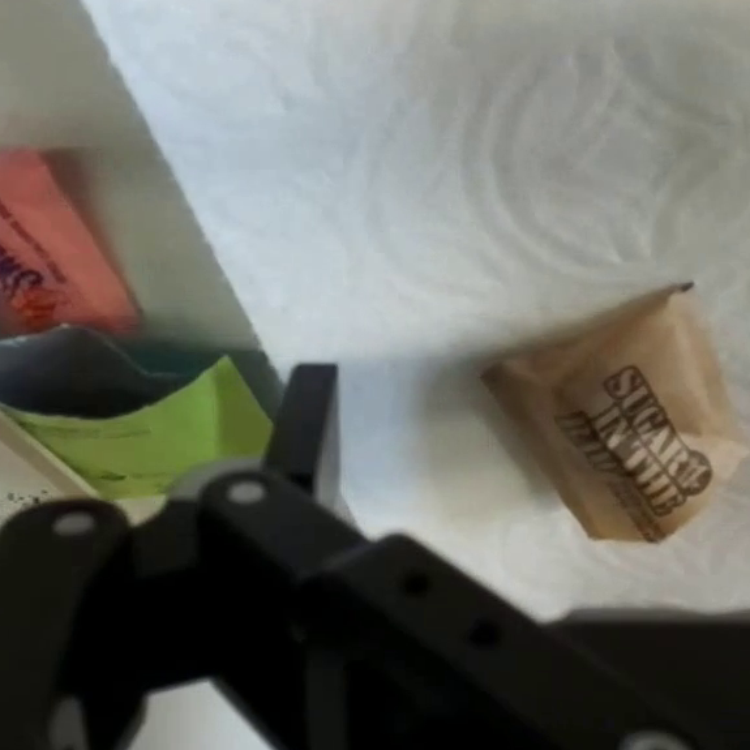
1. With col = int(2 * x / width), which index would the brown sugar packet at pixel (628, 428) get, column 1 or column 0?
column 1
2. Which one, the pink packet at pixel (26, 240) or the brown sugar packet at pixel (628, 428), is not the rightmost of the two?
the pink packet
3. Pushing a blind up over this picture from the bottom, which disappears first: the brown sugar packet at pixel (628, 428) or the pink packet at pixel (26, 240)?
the brown sugar packet
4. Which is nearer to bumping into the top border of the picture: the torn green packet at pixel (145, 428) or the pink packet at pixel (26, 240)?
the pink packet
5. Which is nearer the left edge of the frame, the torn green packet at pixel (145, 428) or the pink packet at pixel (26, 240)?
the pink packet
